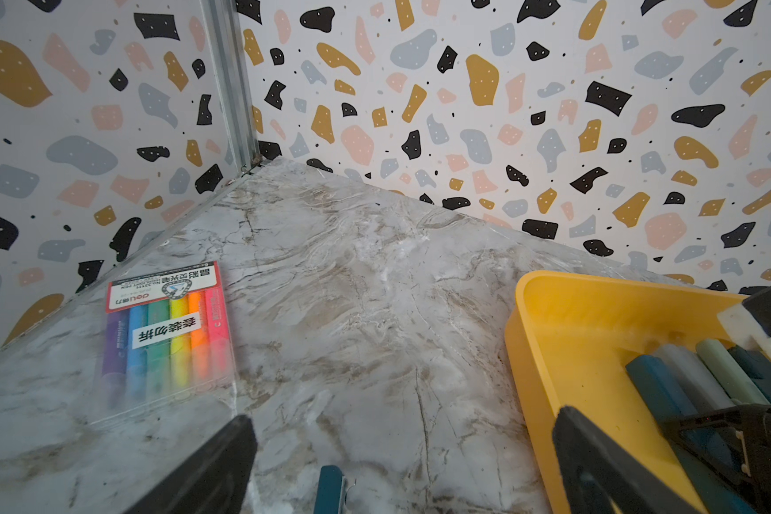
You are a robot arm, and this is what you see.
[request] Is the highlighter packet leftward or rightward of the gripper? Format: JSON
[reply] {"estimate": "left"}
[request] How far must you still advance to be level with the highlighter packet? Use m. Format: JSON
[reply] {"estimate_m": 0.12}
